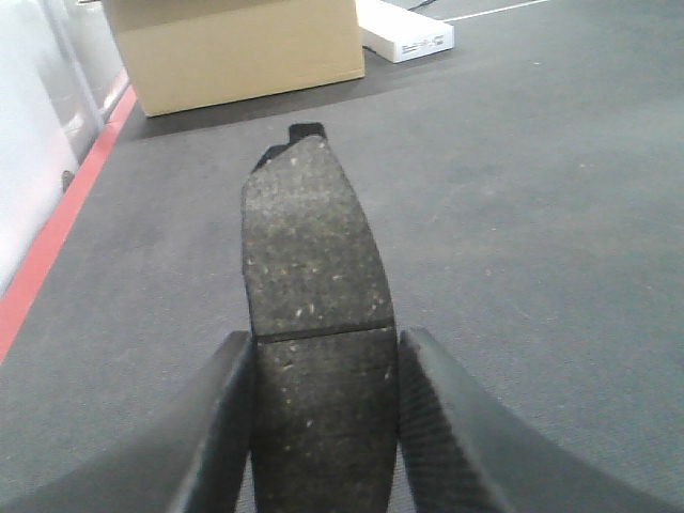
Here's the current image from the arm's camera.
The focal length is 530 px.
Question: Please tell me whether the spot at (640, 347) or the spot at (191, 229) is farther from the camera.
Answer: the spot at (191, 229)

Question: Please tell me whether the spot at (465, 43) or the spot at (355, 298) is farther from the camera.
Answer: the spot at (465, 43)

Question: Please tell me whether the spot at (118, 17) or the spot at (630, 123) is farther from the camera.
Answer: the spot at (118, 17)

